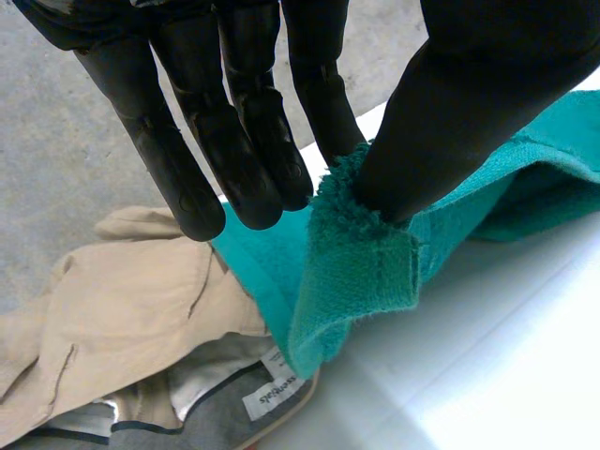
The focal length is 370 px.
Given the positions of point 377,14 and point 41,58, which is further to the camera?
point 377,14

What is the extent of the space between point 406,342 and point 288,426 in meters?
0.09

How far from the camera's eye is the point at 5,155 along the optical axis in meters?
0.53

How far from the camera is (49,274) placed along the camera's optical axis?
596mm

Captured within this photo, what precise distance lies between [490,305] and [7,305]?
0.69 m

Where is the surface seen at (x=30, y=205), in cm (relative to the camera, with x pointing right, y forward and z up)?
(-41.5, 56.0, 3.4)

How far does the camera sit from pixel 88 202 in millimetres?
593

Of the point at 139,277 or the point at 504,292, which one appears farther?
the point at 139,277

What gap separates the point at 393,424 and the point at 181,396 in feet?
0.44

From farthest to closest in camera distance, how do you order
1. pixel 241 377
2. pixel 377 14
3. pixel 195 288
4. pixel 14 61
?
pixel 377 14 → pixel 14 61 → pixel 195 288 → pixel 241 377

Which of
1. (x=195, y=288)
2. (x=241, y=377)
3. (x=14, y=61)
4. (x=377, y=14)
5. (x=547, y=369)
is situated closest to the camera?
(x=547, y=369)

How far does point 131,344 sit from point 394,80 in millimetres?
733

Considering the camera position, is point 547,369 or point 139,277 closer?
point 547,369

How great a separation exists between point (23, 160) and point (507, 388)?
65.4cm

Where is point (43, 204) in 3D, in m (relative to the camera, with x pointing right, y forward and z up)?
(-0.400, 0.568, 0.036)

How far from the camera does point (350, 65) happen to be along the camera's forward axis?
0.73 m

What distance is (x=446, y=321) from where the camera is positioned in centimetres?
24.1

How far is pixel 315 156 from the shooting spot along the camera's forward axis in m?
0.65

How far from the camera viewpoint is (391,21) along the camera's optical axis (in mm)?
741

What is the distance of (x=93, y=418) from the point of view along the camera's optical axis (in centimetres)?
24.6

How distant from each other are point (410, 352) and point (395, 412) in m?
0.04

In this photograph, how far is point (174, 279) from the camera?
309 millimetres

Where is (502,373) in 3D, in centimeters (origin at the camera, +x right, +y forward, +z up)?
(11.2, 20.3, -8.1)
